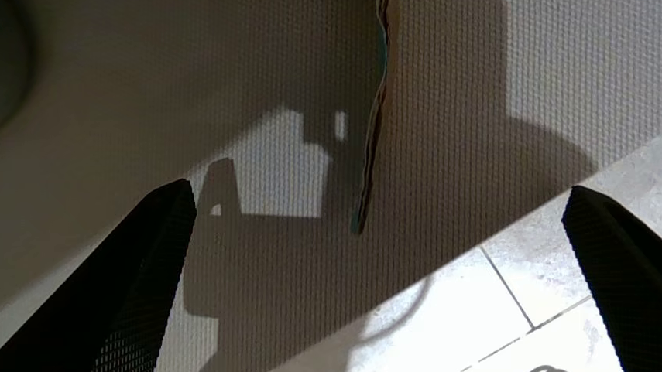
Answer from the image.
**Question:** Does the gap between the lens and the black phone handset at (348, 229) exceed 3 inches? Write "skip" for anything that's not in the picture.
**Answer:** skip

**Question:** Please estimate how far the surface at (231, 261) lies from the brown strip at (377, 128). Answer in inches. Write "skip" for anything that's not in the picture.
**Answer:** 2.5 inches.

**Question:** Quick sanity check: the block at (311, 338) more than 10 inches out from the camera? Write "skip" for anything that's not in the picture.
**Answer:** skip

